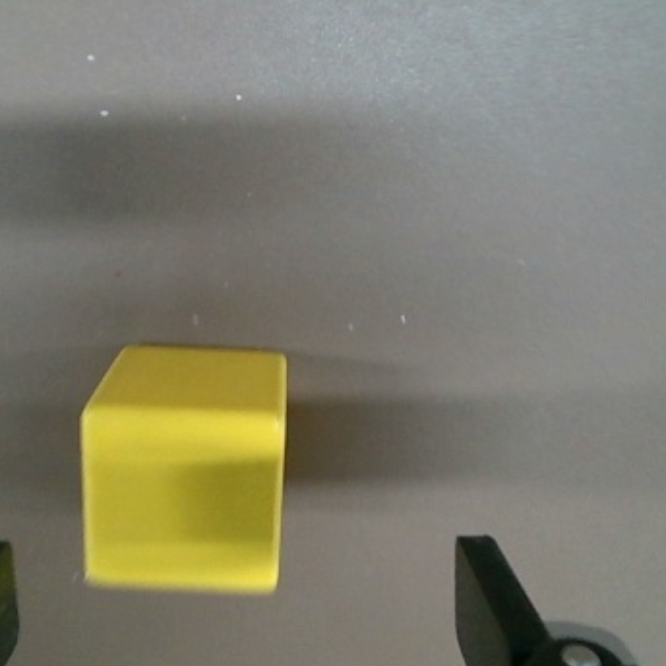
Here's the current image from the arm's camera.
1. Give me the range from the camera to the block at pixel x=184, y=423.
That's 18.3 cm.
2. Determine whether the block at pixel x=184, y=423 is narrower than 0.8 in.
no
